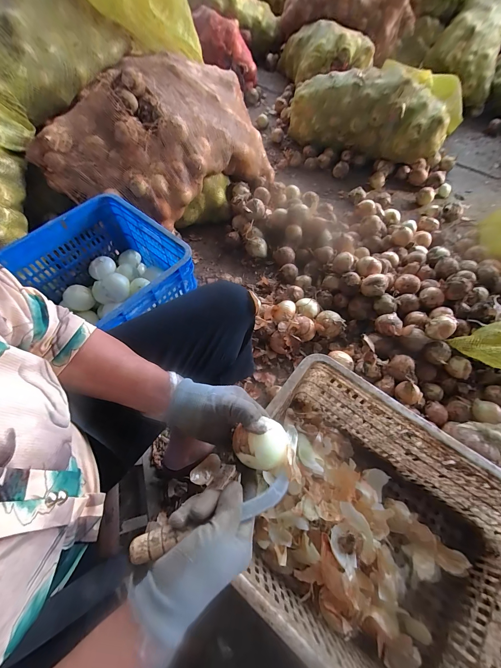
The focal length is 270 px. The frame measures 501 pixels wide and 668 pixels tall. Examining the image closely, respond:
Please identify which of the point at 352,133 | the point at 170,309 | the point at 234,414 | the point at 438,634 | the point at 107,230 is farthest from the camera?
the point at 352,133

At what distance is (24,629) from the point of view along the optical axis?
22.2 cm

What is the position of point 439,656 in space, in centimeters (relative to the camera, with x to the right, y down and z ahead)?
(35.9, 61.0, 51.3)

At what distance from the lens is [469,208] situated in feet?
4.039

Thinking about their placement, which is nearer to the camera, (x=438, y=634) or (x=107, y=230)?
(x=438, y=634)

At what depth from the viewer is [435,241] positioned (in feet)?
3.601

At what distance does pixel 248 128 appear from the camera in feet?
3.454

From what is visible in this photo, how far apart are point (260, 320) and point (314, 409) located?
0.977ft

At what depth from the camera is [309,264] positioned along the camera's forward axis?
0.959 metres

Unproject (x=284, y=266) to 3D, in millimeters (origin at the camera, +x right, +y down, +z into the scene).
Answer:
(121, -241, 962)

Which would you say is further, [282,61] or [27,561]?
[282,61]

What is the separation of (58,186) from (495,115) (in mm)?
2198

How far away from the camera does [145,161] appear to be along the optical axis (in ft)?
2.756

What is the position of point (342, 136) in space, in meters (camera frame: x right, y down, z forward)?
(0.445, -0.959, 1.315)

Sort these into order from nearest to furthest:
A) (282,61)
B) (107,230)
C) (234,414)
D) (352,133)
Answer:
(234,414) → (107,230) → (352,133) → (282,61)

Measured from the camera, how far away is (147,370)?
14.58 inches

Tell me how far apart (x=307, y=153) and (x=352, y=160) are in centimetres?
23.7

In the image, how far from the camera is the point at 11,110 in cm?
83.6

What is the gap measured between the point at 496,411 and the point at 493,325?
0.739ft

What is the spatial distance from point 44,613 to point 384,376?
77.9 cm

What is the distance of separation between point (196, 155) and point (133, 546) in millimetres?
991

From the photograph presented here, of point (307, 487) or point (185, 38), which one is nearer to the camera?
point (307, 487)

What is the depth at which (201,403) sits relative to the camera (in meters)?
0.344
